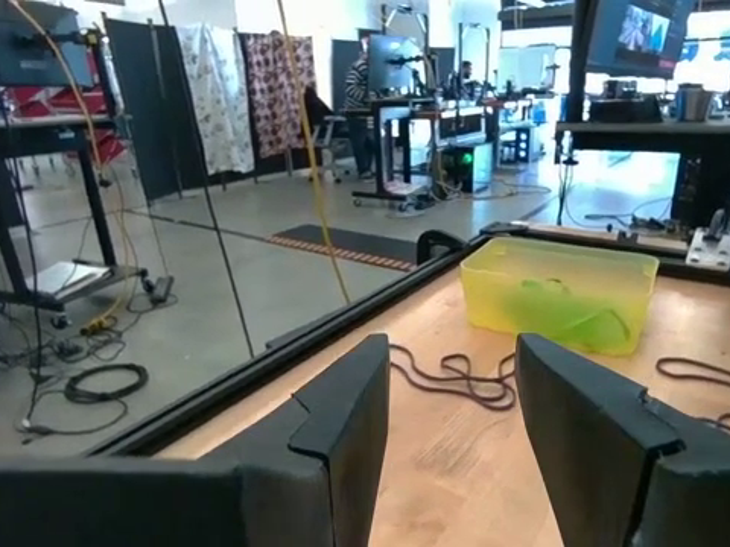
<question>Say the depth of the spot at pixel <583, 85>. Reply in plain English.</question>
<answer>Maybe 111.3 cm.</answer>
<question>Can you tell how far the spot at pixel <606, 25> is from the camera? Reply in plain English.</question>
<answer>I'd estimate 106.0 cm.</answer>
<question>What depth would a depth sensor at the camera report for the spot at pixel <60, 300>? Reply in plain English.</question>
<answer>255.6 cm from the camera.</answer>
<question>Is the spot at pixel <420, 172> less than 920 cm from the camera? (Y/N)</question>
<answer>Y.</answer>
